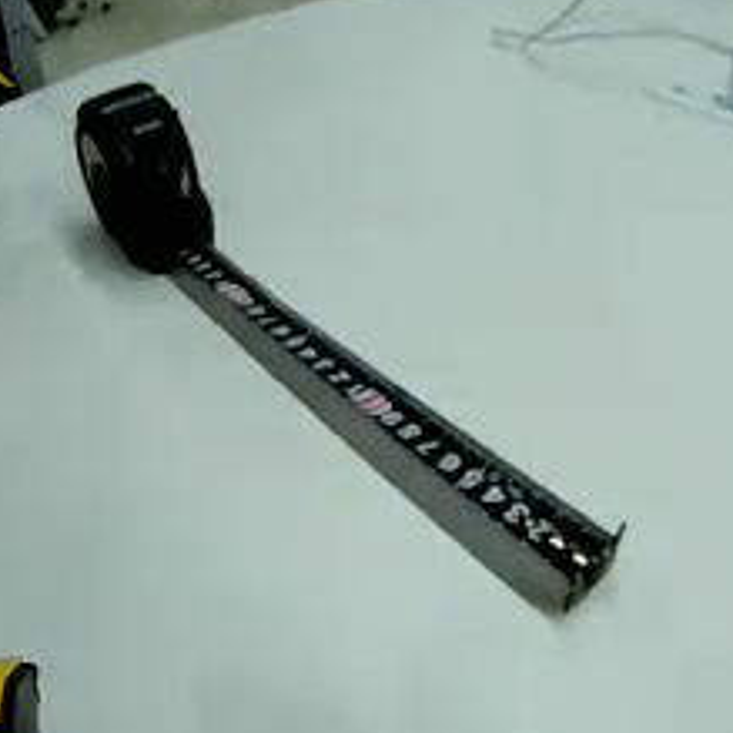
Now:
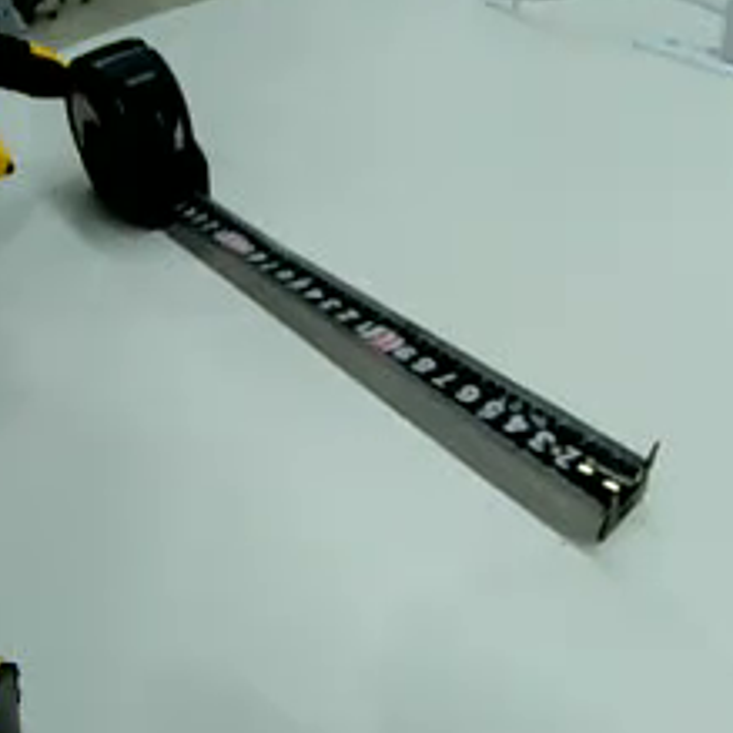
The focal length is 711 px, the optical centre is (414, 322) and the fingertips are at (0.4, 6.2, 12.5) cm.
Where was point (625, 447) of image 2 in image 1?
[595, 523]
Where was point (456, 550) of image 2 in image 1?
[430, 614]
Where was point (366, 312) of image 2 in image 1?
[357, 374]
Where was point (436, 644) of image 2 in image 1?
[407, 701]
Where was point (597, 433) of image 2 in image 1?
[569, 508]
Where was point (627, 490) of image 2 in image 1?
[594, 565]
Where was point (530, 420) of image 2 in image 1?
[507, 491]
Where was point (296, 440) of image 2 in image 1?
[284, 497]
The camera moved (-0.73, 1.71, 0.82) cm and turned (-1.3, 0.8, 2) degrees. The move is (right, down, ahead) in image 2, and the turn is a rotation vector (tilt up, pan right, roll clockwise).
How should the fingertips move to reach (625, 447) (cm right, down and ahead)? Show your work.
Match in image 1: (595, 523)
Lens distortion: too large to triangulate
Estimated depth ~ 19.7 cm
Right of the camera ~ 6.1 cm
Down from the camera ~ 3.6 cm
Offset = (right, down, depth) - fingertips = (6.1, 3.6, 19.7) - (0.4, 6.2, 12.5) = (5.7, -2.6, 7.2) cm
Between the fingers? no
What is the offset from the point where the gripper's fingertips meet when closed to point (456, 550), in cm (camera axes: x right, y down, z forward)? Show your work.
Match in image 1: (430, 614)
Lens distortion: too large to triangulate
Estimated depth ~ 18.9 cm
Right of the camera ~ 1.2 cm
Down from the camera ~ 6.3 cm
Offset = (right, down, depth) - fingertips = (1.2, 6.3, 18.9) - (0.4, 6.2, 12.5) = (0.8, 0.1, 6.4) cm
Between the fingers? no
